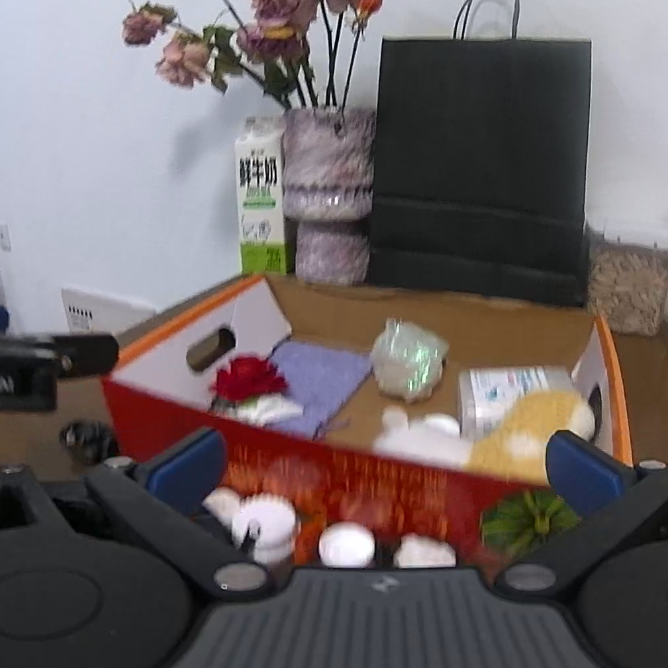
Which way should the yellow-and-white plush toy slide to reach the nearer side edge of the photo, right or left?
=> Right
Which way, left or right, should the yellow-and-white plush toy be pushed, as seen from the camera, to bring it to the middle of the picture?
=> Left
Would moving the pale green wrapped ball rightward in the camera view bring it horizontally closer to the red rose at 247,379?
=> No
Horizontally speaking, is the pale green wrapped ball between the red rose at 247,379 and the right edge of the image?
=> Yes
